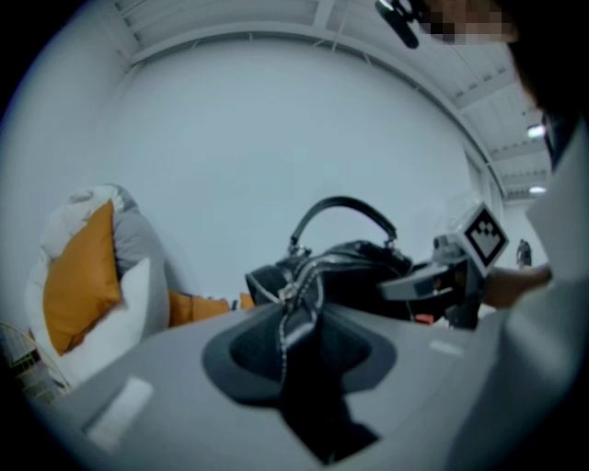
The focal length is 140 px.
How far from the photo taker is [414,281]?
0.425 ft

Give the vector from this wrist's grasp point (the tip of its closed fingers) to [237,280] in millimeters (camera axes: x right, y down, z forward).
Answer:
(-268, 147, 476)

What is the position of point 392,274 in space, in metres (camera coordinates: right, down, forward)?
(0.137, 0.055, 0.170)

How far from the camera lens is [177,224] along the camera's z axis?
1.758 feet

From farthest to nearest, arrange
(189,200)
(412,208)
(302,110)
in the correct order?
1. (412,208)
2. (302,110)
3. (189,200)

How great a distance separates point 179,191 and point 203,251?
0.31 m

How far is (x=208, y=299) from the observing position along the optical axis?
0.47 meters

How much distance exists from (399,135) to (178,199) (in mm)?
1406

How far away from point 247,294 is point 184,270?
0.34 metres

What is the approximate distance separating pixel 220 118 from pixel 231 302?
0.94 m

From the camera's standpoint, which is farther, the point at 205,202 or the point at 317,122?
the point at 317,122

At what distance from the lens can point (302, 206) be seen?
62.5 centimetres

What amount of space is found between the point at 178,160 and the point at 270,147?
47.6cm

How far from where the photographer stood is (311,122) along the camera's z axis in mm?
623

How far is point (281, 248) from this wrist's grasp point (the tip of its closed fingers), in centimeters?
50.9

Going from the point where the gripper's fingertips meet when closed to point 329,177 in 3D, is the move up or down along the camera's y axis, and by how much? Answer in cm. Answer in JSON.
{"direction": "up", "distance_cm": 34.2}

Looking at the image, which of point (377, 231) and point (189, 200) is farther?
point (377, 231)

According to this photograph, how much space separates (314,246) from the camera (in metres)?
0.63

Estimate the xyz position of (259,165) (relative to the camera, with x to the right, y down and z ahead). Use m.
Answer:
(-0.164, -0.329, 0.593)

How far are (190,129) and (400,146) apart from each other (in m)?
1.29

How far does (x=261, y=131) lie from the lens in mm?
588

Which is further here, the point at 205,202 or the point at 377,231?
the point at 377,231

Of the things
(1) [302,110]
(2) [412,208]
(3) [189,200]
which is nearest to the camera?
(3) [189,200]

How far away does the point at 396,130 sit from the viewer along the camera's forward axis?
2.319 feet

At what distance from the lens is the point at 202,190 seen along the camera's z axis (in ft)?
1.82

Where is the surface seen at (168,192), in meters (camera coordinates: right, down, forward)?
(-0.615, -0.210, 0.522)

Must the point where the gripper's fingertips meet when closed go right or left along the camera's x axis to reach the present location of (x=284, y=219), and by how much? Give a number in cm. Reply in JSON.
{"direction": "left", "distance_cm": 5.5}
